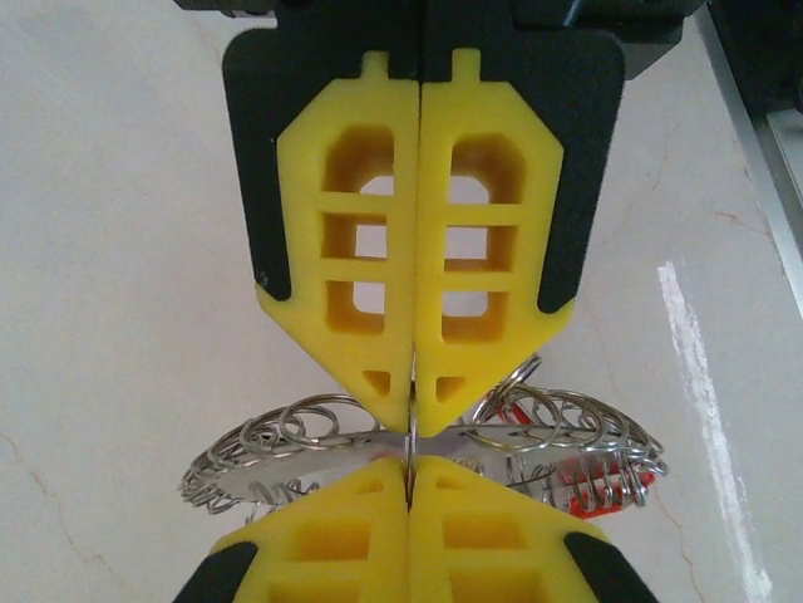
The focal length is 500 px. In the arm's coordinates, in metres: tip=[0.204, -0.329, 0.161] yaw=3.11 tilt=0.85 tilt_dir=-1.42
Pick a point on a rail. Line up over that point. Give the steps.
Rail: at (758, 158)
Going straight down, the gripper lands at: (476, 492)
Error right in the image: about 0.155 m
Error up in the image: about 0.158 m
Image right, in the arm's axes = (cos(yaw), sin(yaw)) = (cos(3.11), sin(3.11)) = (-1.000, 0.032)
Image up, in the arm's axes = (-sin(yaw), cos(yaw)) = (-0.032, -1.000)
Move = error right * image right + error up * image up = 0.155 * (-1.000, 0.032) + 0.158 * (-0.032, -1.000) = (-0.160, -0.153) m
New position = tip + move = (0.204, -0.329) + (-0.160, -0.153) = (0.044, -0.482) m
Distance to move = sqrt((-0.160)^2 + (-0.153)^2) = 0.221 m
Lined up before the move (within 0.02 m)? 0.221 >= 0.02, so no
